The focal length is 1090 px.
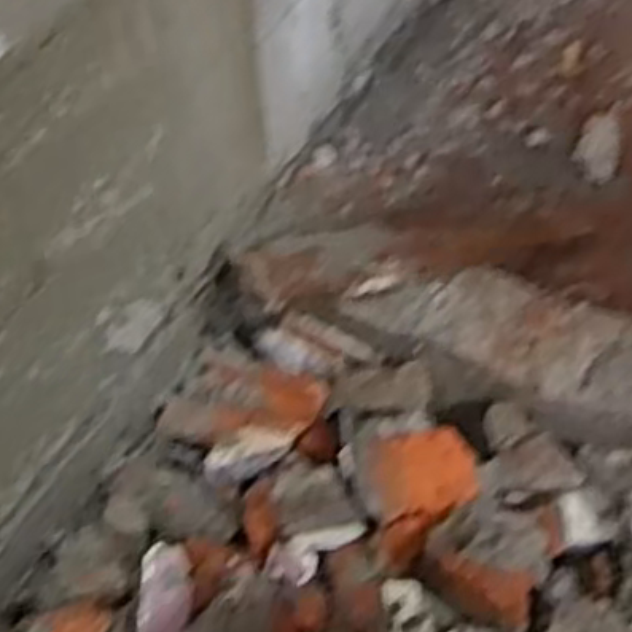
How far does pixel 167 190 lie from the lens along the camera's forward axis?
3.430 feet

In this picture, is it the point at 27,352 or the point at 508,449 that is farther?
the point at 508,449

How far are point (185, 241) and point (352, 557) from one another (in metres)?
0.35

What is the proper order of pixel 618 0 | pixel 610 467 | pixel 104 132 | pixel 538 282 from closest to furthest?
pixel 104 132, pixel 610 467, pixel 538 282, pixel 618 0

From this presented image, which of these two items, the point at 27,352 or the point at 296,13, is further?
the point at 296,13

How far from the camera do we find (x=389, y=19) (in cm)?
141.4

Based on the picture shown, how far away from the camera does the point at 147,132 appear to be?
3.206 ft

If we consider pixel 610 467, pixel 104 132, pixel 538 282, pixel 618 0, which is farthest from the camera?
pixel 618 0

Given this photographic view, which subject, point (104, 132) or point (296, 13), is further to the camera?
point (296, 13)

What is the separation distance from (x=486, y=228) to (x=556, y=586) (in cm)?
41.8

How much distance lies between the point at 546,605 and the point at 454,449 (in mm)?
159

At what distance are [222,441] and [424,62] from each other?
0.64 meters

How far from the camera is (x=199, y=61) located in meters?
1.01

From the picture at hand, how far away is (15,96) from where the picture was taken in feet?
2.61

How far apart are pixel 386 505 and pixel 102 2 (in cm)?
53.2

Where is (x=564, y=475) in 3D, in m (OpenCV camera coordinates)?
(0.240, 0.153, 1.088)

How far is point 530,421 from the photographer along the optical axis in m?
1.14

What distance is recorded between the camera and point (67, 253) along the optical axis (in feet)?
3.07

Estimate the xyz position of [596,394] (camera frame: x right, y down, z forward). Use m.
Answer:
(0.274, 0.075, 1.094)

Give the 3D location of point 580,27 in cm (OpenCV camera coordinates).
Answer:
(36.3, -39.7, 149.8)

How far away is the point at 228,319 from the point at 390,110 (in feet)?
1.20

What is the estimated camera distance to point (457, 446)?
3.468ft

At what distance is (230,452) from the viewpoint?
109.9 centimetres
